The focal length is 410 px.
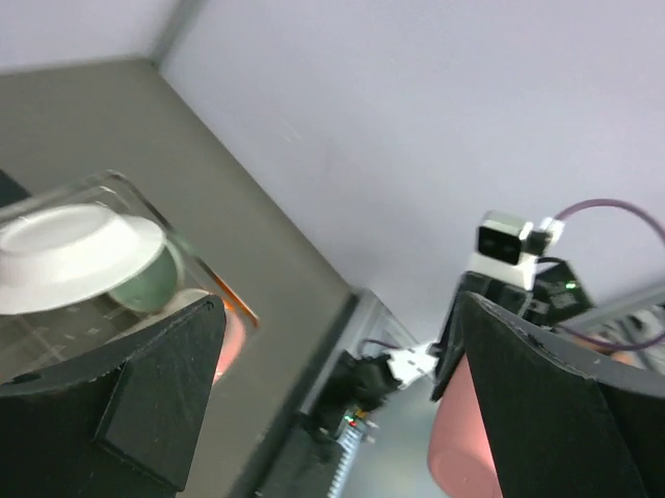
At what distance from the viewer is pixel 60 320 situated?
0.52m

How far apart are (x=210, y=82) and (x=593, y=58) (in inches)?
29.24

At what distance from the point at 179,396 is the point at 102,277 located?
1.229 feet

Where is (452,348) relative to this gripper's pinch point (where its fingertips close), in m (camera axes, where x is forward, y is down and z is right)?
(0.192, 0.064, 0.096)

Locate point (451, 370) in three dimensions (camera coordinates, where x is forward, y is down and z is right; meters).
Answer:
(0.328, 0.098, 0.092)

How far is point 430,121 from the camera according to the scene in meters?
0.77

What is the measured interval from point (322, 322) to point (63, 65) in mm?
682

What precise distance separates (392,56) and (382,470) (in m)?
0.78

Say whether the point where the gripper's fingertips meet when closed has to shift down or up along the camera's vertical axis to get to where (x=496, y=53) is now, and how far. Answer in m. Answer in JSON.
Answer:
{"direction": "up", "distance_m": 0.352}

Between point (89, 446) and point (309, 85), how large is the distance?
839mm

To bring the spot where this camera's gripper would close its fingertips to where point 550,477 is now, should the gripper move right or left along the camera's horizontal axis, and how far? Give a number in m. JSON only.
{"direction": "right", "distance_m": 0.043}

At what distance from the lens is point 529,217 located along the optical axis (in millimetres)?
794

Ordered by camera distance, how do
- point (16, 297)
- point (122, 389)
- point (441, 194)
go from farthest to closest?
point (441, 194) > point (16, 297) > point (122, 389)

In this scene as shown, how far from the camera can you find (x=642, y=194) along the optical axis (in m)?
0.71

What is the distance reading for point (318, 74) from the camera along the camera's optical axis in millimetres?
807

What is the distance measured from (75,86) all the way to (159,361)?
2.680 ft

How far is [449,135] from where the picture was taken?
0.77 m

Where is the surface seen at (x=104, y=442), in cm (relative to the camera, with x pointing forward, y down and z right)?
(7.6, 3.6, -4.4)

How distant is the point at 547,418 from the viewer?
0.09 metres

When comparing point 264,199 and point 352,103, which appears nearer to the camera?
point 352,103

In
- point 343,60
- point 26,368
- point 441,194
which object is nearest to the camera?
point 26,368

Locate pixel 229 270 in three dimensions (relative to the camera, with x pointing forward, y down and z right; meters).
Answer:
(0.754, 0.038, -0.202)

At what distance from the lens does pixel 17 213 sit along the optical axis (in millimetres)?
547

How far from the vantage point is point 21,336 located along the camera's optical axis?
19.13 inches

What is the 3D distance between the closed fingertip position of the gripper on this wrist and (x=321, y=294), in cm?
75.5

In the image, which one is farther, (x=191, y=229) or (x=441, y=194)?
(x=441, y=194)
